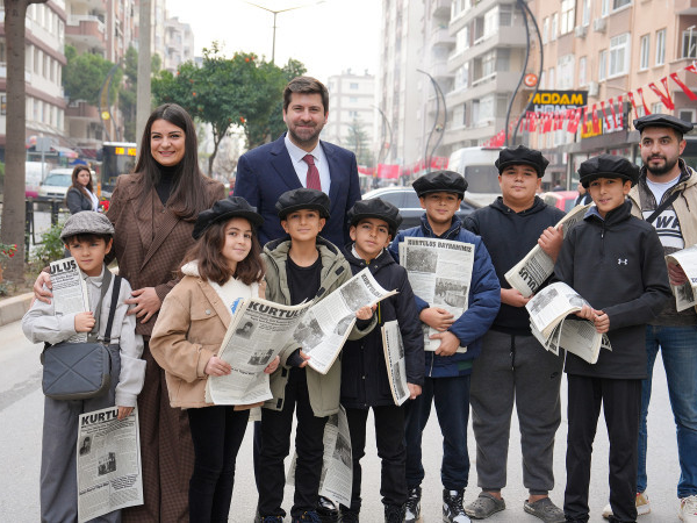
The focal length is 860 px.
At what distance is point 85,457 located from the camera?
3693mm

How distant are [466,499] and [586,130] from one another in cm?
2880

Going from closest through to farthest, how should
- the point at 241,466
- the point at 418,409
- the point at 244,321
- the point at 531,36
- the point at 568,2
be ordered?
the point at 244,321
the point at 418,409
the point at 241,466
the point at 568,2
the point at 531,36

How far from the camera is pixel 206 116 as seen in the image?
122 ft

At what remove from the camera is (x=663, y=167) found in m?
4.53

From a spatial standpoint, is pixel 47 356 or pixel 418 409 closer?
pixel 47 356

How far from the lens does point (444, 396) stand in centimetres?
454

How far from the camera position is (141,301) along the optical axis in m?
3.81

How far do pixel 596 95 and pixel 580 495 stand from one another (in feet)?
124

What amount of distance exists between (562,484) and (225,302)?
8.38ft

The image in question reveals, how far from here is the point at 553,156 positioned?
43819 millimetres

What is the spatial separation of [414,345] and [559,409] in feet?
3.29

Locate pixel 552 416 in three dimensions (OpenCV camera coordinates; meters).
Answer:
(1.09, 0.83, 4.62)

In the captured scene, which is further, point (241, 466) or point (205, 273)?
point (241, 466)

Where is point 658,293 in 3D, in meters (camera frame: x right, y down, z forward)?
(1.46, 0.15, 4.09)

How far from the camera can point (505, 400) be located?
4.66m

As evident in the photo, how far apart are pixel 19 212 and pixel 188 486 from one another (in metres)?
9.84

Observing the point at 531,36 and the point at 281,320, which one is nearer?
the point at 281,320

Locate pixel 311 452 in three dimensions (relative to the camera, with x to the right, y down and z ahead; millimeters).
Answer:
(-177, 922, 4159)

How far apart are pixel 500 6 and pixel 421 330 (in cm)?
5527

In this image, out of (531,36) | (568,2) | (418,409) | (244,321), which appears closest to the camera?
(244,321)

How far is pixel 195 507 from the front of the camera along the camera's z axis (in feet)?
12.8

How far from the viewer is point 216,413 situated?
3831 mm
